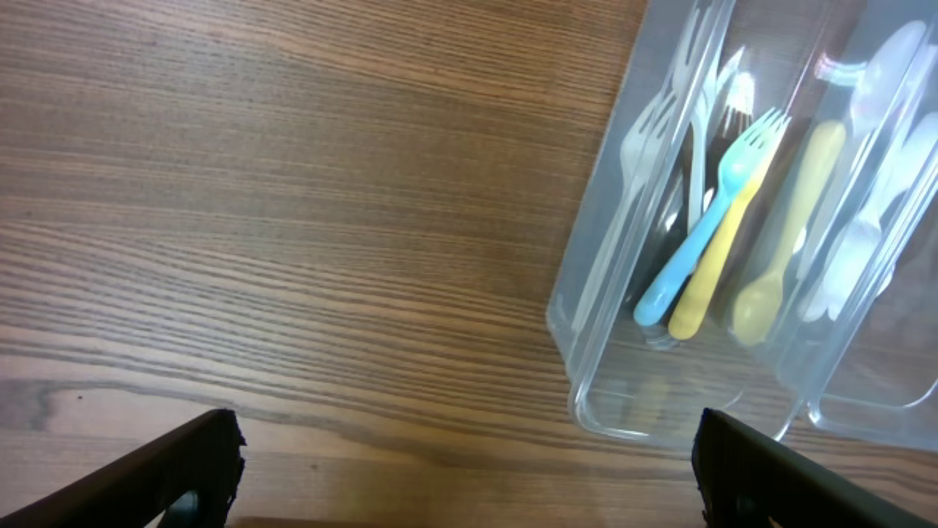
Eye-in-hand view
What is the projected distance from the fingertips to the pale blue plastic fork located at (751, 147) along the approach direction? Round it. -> 0.24 m
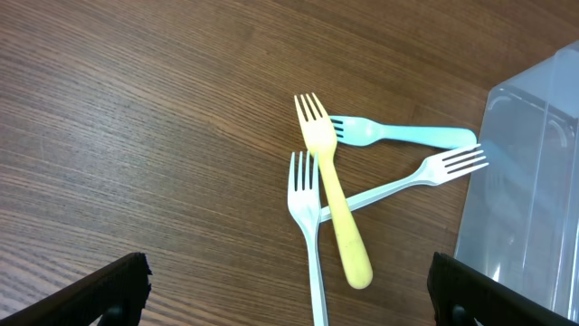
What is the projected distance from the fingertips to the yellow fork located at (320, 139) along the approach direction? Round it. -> 0.14 m
